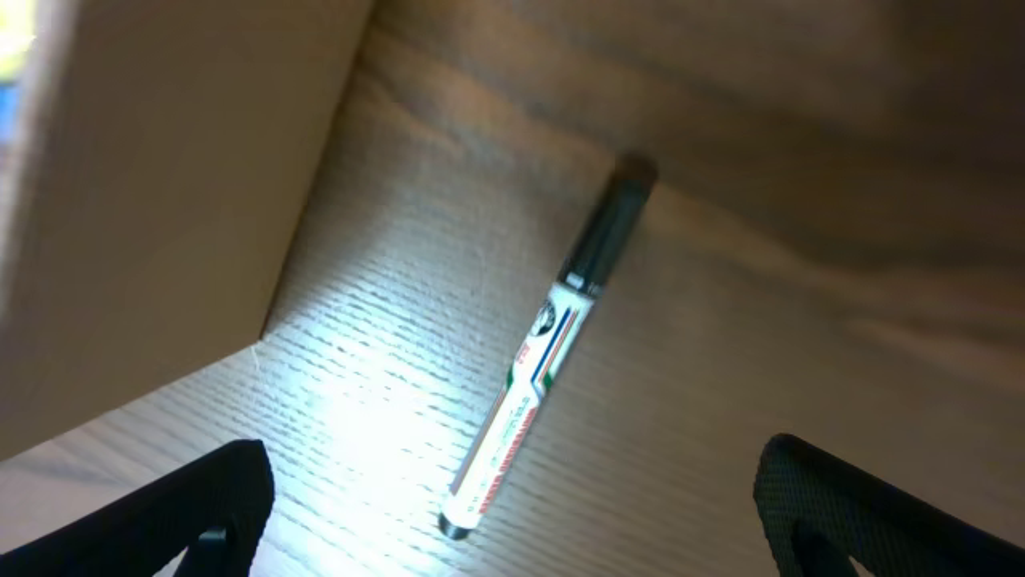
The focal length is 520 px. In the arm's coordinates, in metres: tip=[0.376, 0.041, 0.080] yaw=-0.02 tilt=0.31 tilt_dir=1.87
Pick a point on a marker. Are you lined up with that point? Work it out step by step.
Marker: pixel (578, 287)
Where the gripper would land: (532, 362)
Error right in the picture: about 0.015 m
Error up in the picture: about 0.024 m
Picture right, in the arm's axes = (cos(yaw), sin(yaw)) = (cos(-0.02), sin(-0.02)) = (1.000, -0.020)
Picture up, in the arm's axes = (-sin(yaw), cos(yaw)) = (0.020, 1.000)
Move = error right * picture right + error up * picture up = 0.015 * (1.000, -0.020) + 0.024 * (0.020, 1.000) = (0.015, 0.024) m
Target = tip + move = (0.376, 0.041) + (0.015, 0.024) = (0.391, 0.065) m
Distance to move = sqrt(0.015^2 + 0.024^2) = 0.028 m
Lined up (within 0.02 m)? 0.028 >= 0.02, so no
